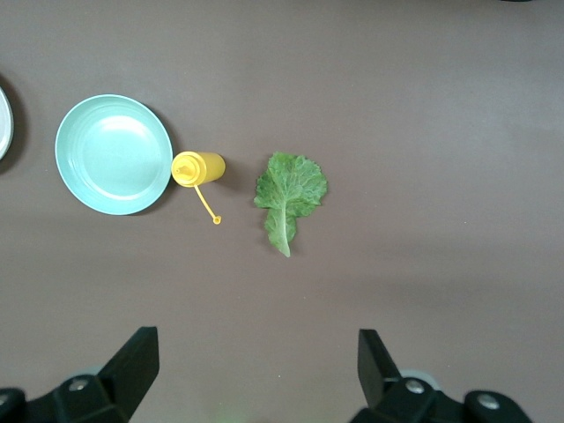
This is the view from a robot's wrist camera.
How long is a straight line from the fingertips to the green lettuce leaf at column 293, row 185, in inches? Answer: It measures 16.8 inches.
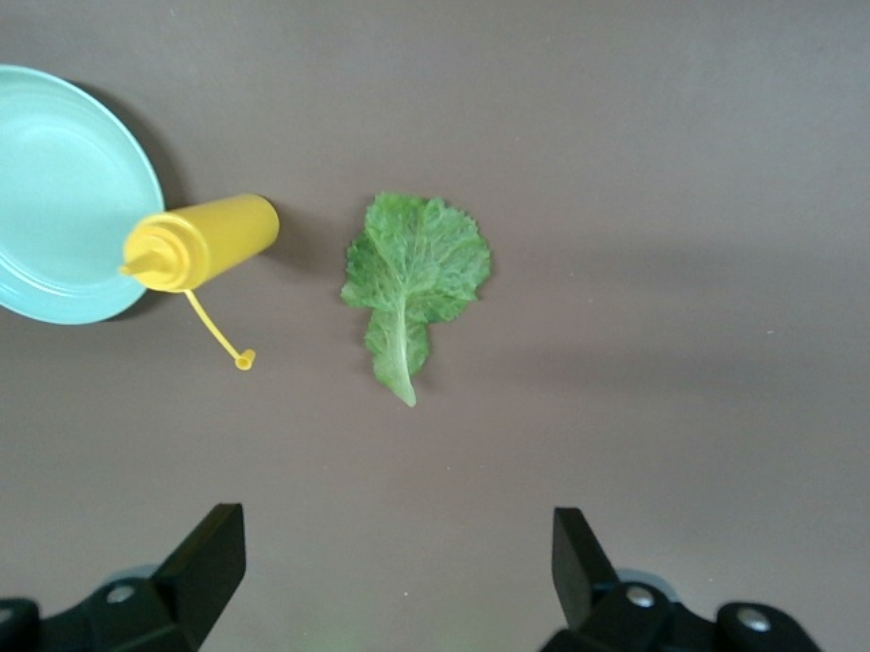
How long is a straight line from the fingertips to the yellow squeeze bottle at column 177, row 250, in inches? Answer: It measures 8.4 inches.
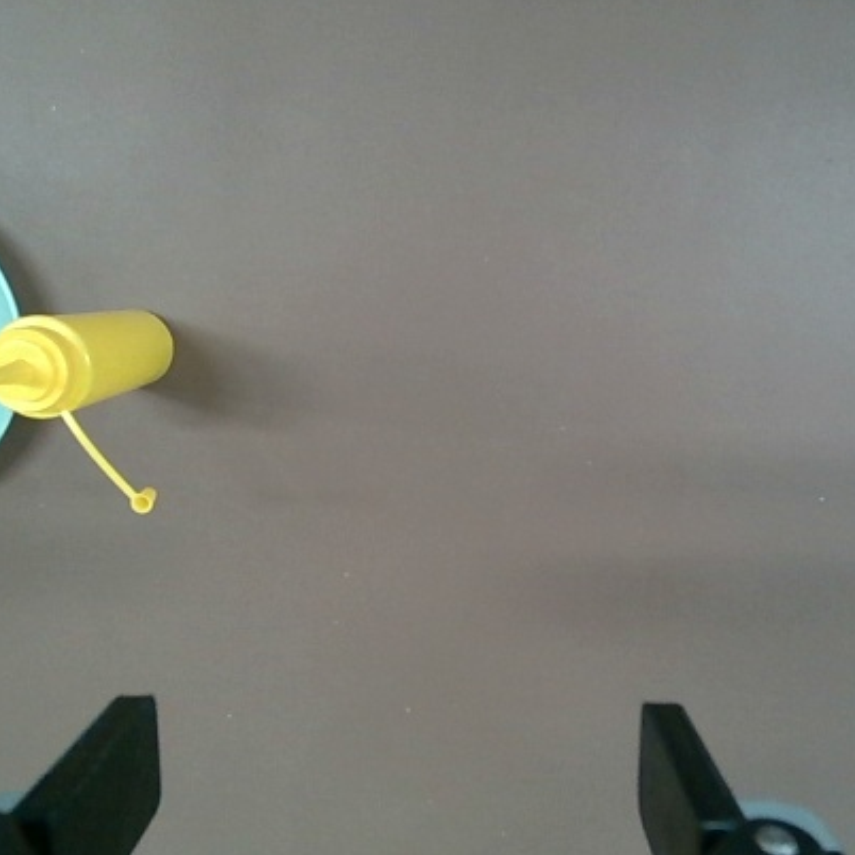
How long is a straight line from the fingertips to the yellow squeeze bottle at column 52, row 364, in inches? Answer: It measures 10.9 inches.
